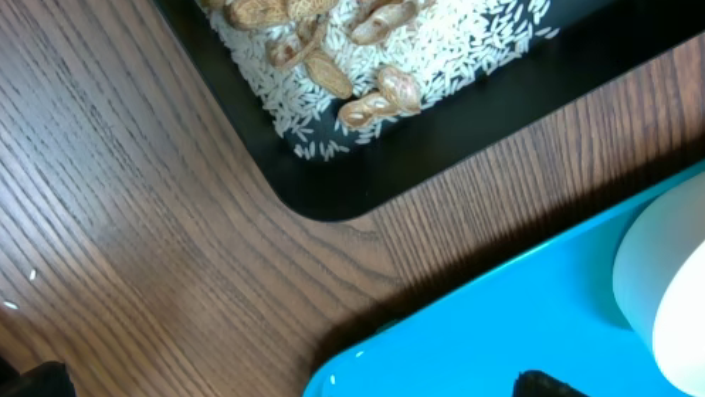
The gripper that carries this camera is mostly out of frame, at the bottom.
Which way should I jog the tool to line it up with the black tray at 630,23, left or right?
Right
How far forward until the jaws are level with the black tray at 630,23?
11.7 cm
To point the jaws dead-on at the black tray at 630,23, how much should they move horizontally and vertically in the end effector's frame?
Right by 12.7 cm and up by 6.5 cm
